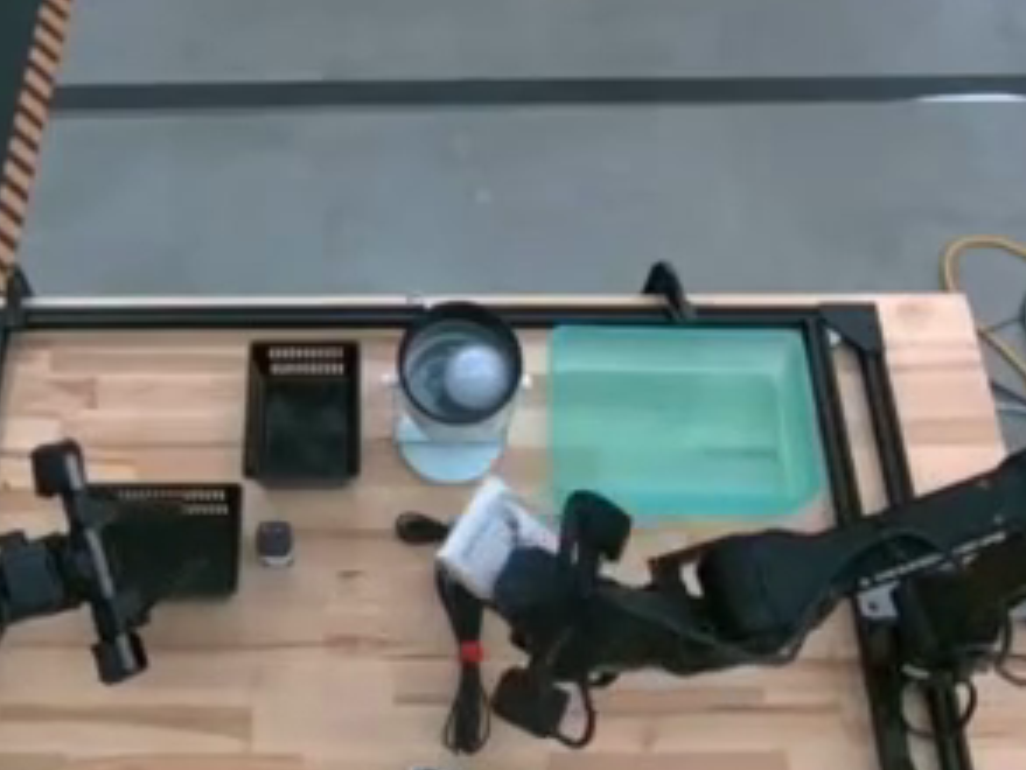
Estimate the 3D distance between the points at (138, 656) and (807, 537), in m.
0.500
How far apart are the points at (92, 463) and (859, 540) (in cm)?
55.7
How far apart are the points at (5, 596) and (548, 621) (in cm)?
40.4
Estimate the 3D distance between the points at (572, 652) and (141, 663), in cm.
34.9
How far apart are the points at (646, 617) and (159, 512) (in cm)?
36.2
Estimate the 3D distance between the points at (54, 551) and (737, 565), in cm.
48.4
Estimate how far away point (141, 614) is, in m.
0.858
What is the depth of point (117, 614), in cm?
82.0
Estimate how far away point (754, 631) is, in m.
0.702
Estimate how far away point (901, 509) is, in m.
0.687
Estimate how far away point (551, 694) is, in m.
0.828
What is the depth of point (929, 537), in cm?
67.5
